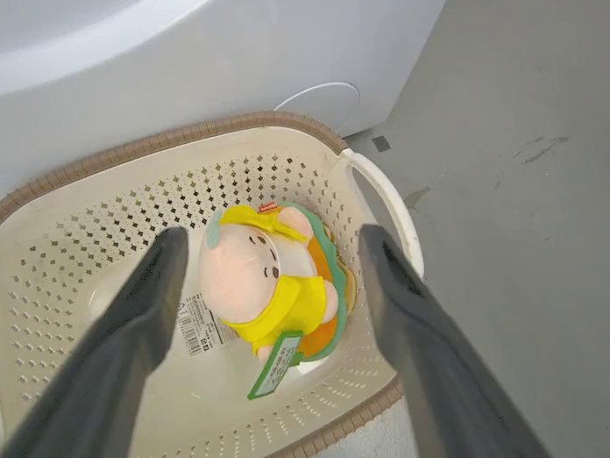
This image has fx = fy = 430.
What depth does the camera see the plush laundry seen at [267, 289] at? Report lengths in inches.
~12.0 inches
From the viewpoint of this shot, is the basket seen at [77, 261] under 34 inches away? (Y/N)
Y
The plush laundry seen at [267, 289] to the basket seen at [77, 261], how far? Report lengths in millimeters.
~199 millimeters
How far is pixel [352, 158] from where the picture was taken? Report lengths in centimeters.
~33.4 centimeters
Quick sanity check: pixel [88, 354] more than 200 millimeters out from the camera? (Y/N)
N
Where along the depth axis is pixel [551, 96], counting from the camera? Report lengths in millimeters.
~587 millimeters
